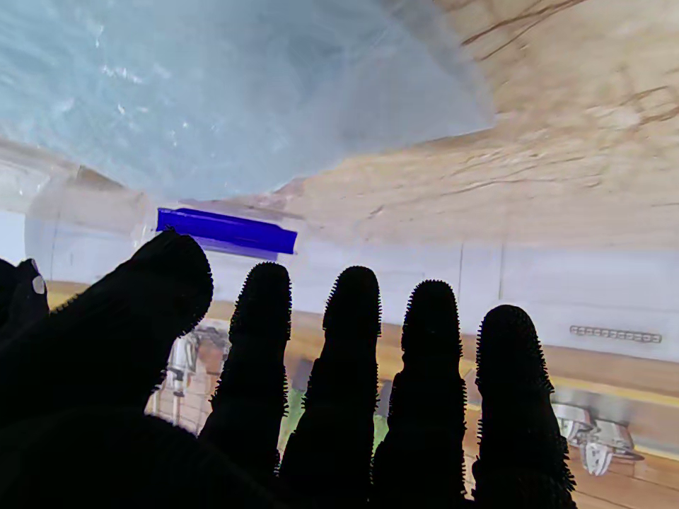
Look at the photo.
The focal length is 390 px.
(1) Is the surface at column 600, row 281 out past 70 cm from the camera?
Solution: no
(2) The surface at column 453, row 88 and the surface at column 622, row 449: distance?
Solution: roughly 41.0 cm
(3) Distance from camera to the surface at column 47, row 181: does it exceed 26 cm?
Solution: yes
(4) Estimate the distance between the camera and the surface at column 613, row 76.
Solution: roughly 14.8 cm
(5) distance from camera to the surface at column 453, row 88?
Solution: roughly 16.9 cm
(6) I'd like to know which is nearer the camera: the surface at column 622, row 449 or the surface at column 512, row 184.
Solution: the surface at column 512, row 184
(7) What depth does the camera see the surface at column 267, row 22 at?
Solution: roughly 14.2 cm
